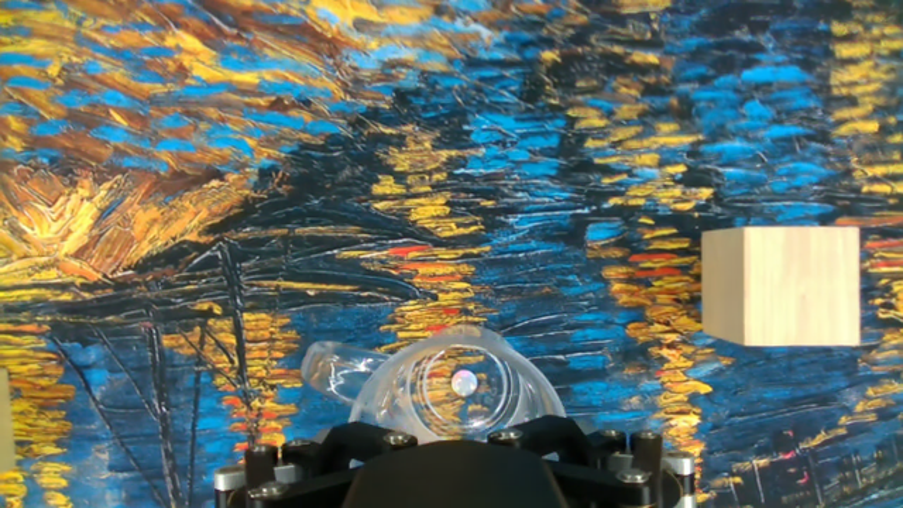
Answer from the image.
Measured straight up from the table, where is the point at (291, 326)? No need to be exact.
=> It's 0 cm up.
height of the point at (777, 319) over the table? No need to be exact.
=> It's 6 cm up.
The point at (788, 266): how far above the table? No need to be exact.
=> Its height is 6 cm.
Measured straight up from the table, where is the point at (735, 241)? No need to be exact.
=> Its height is 5 cm.
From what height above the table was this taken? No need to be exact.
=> It's 38 cm up.
